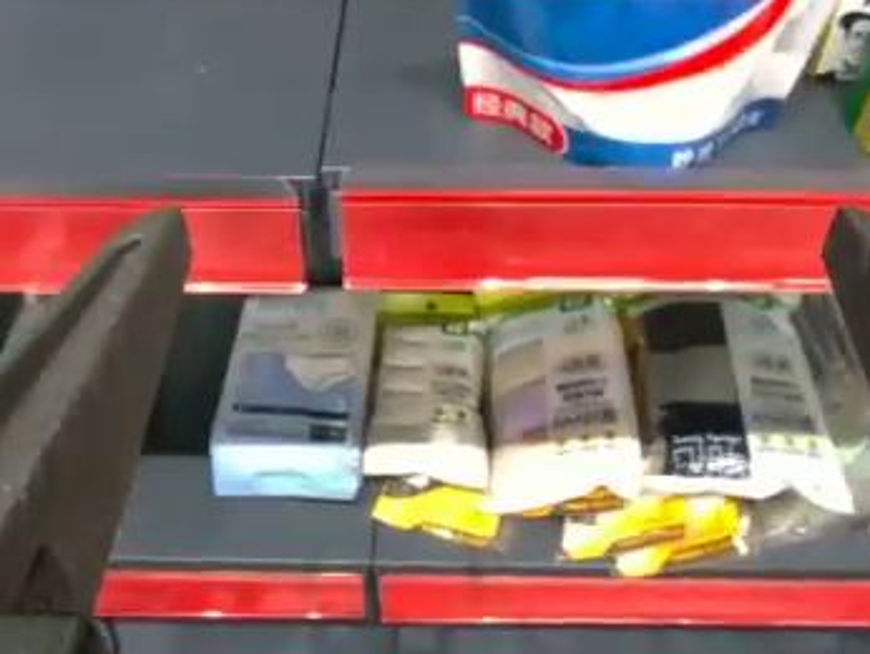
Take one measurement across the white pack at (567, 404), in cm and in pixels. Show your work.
Physical span ≈ 12.0 cm
Endpoints: (489, 404), (634, 404)
Apparent span = 634 - 489 = 145 px
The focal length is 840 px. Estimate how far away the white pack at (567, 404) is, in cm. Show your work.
Distance = focal length · physical span / apparent span = 840 · 12.0 / 145 = 69.5 cm
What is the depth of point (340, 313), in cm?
73.7
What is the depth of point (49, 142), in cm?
32.6
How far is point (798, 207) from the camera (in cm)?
30.6
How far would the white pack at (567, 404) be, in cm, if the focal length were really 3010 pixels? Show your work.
Distance = focal length · physical span / apparent span = 3010 · 12.0 / 145 = 249.1 cm
